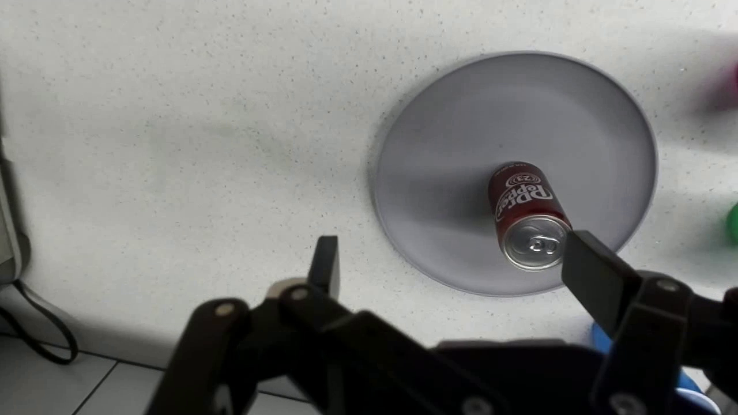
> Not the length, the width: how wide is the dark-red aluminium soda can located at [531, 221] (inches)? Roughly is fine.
Around 2 in across.
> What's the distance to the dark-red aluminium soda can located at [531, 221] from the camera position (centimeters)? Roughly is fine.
About 32 cm.
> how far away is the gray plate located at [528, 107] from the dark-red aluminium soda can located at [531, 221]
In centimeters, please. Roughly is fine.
Around 12 cm.
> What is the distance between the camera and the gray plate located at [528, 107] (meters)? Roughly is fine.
I'd estimate 0.39 m.
